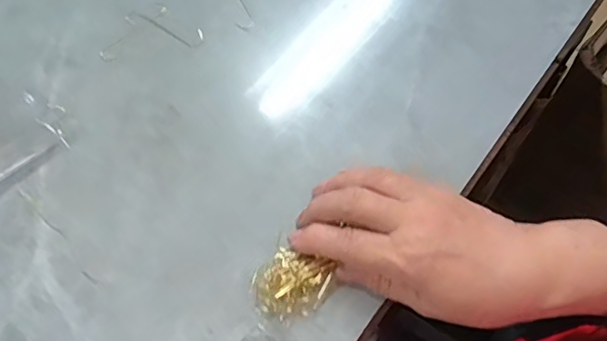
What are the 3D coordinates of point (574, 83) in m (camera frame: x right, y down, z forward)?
(0.287, -0.093, 0.517)

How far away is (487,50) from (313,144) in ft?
0.52

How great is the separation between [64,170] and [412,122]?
237mm

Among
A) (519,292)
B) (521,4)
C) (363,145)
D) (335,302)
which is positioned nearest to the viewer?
(519,292)

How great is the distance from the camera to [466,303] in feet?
0.91

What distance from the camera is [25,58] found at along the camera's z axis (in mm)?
407

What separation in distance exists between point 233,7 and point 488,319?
29.6cm

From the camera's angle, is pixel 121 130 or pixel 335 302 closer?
pixel 335 302

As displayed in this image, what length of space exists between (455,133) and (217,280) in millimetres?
188

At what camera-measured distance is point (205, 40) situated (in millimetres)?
404

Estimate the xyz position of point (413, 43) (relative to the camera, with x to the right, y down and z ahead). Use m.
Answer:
(0.086, -0.099, 0.393)

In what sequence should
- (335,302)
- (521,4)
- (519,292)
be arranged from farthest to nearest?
(521,4) > (335,302) > (519,292)

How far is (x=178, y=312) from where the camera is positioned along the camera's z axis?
0.33 m

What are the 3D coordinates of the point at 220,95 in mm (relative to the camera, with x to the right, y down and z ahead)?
(-59, -54, 384)

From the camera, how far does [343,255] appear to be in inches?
11.60

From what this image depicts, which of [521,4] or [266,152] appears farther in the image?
[521,4]

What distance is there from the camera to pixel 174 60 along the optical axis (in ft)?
1.30

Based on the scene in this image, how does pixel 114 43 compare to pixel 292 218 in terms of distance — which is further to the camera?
pixel 114 43

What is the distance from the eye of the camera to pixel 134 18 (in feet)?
1.37

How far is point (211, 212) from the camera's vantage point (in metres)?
0.35

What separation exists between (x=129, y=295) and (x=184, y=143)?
0.344 ft

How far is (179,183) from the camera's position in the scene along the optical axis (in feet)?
1.17

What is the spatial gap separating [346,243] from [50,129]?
8.88 inches
